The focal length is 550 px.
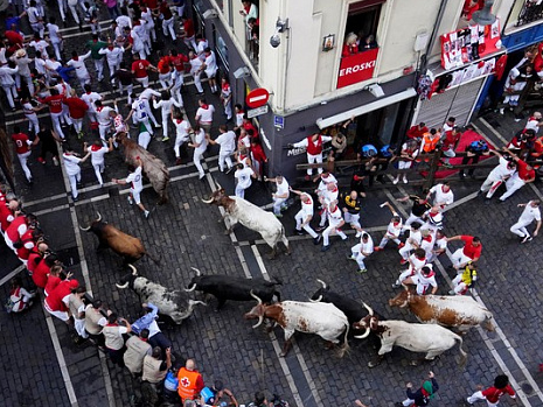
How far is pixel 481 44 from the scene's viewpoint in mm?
17840

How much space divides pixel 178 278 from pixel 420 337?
7.05m

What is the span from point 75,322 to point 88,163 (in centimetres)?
688

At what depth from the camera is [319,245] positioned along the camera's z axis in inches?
672

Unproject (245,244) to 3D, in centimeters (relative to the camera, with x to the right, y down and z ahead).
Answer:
(-80, 127, 1698)

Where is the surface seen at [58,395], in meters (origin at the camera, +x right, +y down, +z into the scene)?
(-5.35, 4.85, 13.67)

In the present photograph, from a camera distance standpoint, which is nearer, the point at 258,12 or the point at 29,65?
the point at 258,12

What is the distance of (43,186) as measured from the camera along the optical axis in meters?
18.3

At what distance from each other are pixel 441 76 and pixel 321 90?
433cm

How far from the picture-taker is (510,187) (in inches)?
715

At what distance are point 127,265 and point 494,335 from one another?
34.8 feet

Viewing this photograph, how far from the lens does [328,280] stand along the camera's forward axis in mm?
16263

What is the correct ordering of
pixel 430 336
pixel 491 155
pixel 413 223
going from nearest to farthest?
pixel 430 336, pixel 413 223, pixel 491 155

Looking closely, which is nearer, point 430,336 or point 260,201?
point 430,336

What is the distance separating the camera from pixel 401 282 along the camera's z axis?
1585 cm

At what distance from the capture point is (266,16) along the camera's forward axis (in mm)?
14980

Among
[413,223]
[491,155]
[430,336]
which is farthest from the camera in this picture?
[491,155]

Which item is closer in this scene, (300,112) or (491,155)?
(300,112)

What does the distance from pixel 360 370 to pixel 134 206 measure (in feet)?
28.8

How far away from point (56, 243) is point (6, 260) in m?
1.48

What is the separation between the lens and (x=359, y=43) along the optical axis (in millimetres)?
16104

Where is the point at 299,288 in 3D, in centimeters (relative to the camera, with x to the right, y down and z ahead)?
(82, 250, 1599)

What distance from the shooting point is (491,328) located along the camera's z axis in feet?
47.3
